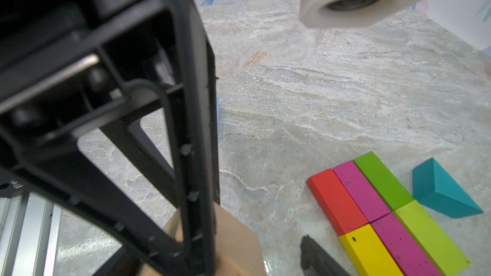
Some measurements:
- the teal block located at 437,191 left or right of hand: Right.
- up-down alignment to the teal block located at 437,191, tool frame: 2 inches down.
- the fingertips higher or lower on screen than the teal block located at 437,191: Lower.
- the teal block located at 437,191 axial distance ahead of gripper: 4 inches.
